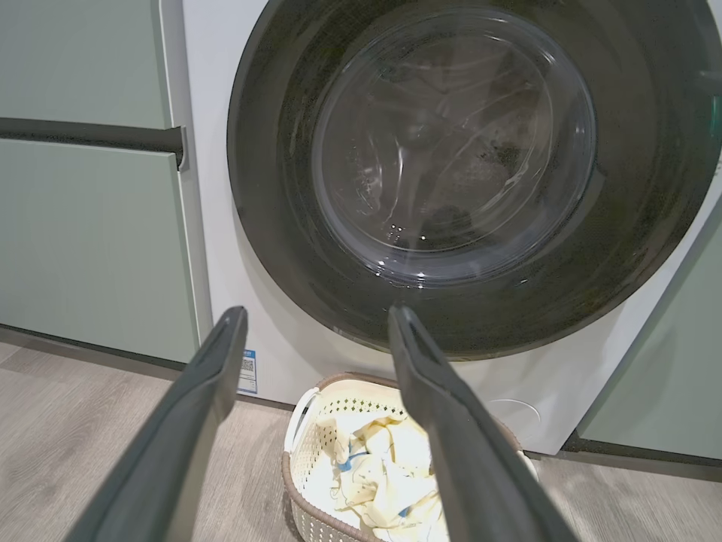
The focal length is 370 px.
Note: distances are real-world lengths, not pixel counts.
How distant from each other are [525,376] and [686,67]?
0.394 metres

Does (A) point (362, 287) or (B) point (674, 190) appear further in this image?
(A) point (362, 287)

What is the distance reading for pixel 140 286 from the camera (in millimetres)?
560

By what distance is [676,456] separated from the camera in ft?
2.033

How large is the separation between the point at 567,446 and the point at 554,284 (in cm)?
40.0

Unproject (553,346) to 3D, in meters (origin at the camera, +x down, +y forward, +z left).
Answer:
(0.099, 0.514, -0.251)

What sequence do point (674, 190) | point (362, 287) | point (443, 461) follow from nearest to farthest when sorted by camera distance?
point (443, 461) → point (674, 190) → point (362, 287)

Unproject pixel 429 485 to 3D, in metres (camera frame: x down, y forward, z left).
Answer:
(0.265, 0.471, -0.084)

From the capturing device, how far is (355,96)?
1.306ft

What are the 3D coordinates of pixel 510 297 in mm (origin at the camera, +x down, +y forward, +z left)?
(30, 444, -169)

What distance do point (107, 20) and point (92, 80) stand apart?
7.3 cm

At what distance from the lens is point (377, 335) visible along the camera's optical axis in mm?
490

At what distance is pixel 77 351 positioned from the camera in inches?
30.09

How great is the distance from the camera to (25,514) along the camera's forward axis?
0.478m

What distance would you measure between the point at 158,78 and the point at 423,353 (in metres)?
0.458

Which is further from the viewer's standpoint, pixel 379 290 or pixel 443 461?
pixel 379 290

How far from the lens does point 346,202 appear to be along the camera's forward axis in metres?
0.468

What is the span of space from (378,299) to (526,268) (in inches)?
6.85

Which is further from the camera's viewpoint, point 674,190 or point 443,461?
point 674,190

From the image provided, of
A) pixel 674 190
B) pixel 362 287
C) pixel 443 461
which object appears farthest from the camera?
pixel 362 287

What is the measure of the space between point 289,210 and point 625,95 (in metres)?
0.343

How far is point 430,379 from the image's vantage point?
0.075 m

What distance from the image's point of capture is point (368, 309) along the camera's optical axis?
48.5 centimetres
